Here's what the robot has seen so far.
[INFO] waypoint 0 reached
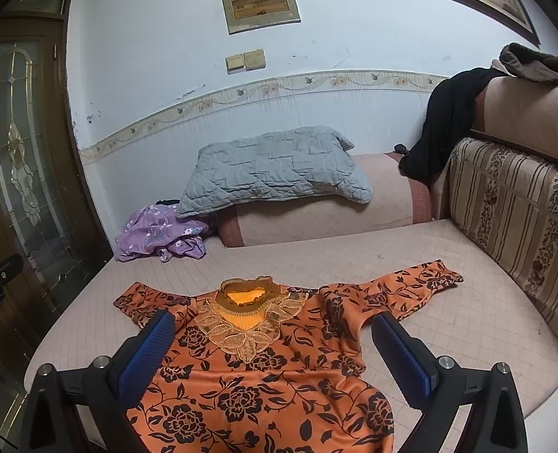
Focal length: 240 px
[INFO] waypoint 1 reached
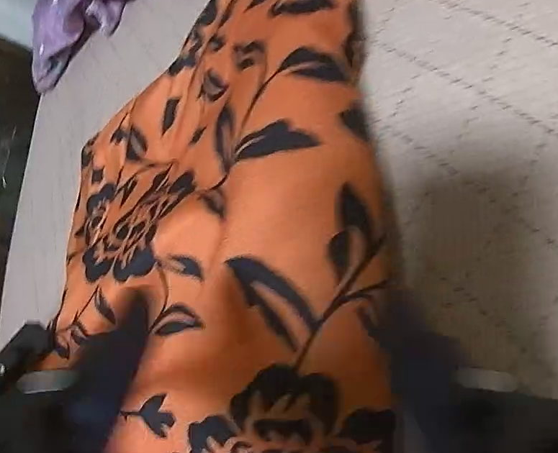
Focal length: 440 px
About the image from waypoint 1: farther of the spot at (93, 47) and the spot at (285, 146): the spot at (93, 47)
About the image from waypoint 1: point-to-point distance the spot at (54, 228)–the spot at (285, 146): 0.437 meters
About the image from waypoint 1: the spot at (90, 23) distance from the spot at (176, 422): 0.581 meters
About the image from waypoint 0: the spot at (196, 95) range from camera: 1.016 meters
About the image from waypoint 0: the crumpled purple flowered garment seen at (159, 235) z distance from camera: 0.832 meters
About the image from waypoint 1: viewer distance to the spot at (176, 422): 0.153 meters
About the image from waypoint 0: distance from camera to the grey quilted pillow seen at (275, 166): 0.831 meters
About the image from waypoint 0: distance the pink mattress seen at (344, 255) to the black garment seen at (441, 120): 0.728 meters
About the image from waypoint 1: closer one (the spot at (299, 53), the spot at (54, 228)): the spot at (299, 53)
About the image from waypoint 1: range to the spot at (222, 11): 0.222 meters
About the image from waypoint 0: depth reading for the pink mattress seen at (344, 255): 0.689 meters
